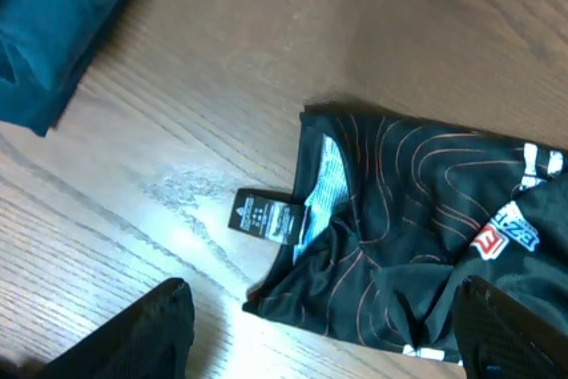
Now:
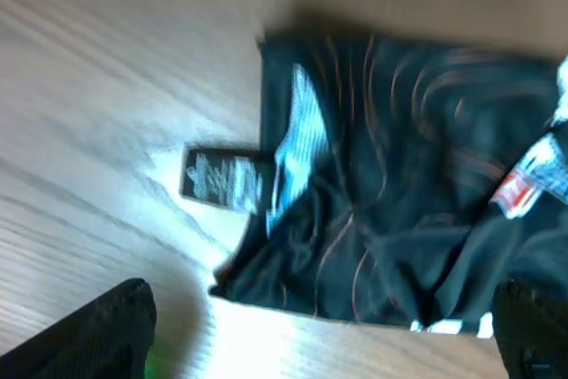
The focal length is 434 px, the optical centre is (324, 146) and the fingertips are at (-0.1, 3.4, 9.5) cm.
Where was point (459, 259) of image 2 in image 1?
[444, 293]
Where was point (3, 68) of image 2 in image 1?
[97, 128]
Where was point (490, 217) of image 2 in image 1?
[469, 258]
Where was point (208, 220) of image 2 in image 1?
[236, 252]
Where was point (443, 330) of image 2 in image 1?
[429, 355]
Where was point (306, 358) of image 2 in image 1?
[304, 376]
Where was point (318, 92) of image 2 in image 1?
[342, 153]
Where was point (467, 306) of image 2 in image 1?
[449, 334]
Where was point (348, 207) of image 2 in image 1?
[359, 243]
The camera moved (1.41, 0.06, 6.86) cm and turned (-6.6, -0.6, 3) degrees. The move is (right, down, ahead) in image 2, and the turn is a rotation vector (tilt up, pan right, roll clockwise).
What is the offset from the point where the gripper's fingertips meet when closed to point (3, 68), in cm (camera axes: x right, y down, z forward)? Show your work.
Match in image 1: (97, 128)
Lens distortion: small
With the camera's turn undone = (97, 128) rotated by (6.6, 0.6, -3) degrees = (99, 90)
Parallax in x = 99 - 3 = 96 px
Pixels from centre = 99 - 324 = -225 px
Depth = (focal length * move right - pixels from centre * move ahead) / parallax = (434 * 1.41 - (-225) * 6.86) / 96 = (611.94 - (-1543.5)) / 96 = 2155.44 / 96 = 22.5 cm
Right of the camera: about -16.9 cm
Down from the camera: about -4.1 cm
Offset = (right, down, depth) - fingertips = (-16.9, -4.1, 22.5) - (-0.1, 3.4, 9.5) = (-16.8, -7.5, 13.0) cm
If I closed now, would that point be between the fingertips? no
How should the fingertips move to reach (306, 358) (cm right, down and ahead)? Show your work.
Match in image 1: (304, 376)
Lens distortion: small
With the camera's turn undone = (304, 376) rotated by (6.6, 0.6, -3) degrees = (320, 316)
Parallax in y = 316 - 358 = -42 px
Pixels from centre = 316 - 146 = 170 px
Depth = (focal length * move down - pixels from centre * move ahead) / parallax = (434 * 0.06 - 170 * 6.86) / (-42) = (26.04 - 1166.2) / (-42) = -1140.16 / (-42) = 27.1 cm
Right of the camera = (x - centre x) * depth / focal length = (306 - 324) * 27.1 / 434 = -1.1 cm
Down from the camera = (y - centre y) * depth / focal length = (358 - 146) * 27.1 / 434 = 13.2 cm
Offset = (right, down, depth) - fingertips = (-1.1, 13.2, 27.1) - (-0.1, 3.4, 9.5) = (-1.0, 9.8, 17.6) cm
If I closed now, would that point be between the fingertips? no
